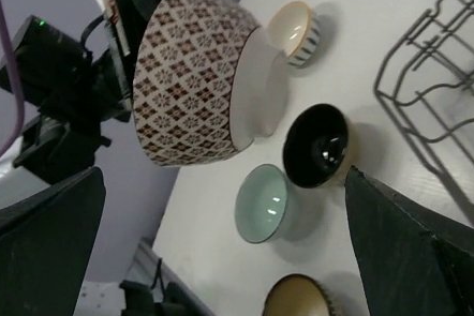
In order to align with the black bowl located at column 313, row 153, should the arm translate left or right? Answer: Right
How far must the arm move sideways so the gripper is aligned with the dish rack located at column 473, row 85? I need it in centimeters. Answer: Right: 25.8 cm
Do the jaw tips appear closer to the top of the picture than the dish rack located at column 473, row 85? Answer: No
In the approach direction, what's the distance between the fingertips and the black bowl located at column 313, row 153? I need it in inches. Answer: 10.4 in
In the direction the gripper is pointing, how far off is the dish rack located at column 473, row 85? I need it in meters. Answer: 0.244 m
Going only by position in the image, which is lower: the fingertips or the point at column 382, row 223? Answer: The point at column 382, row 223
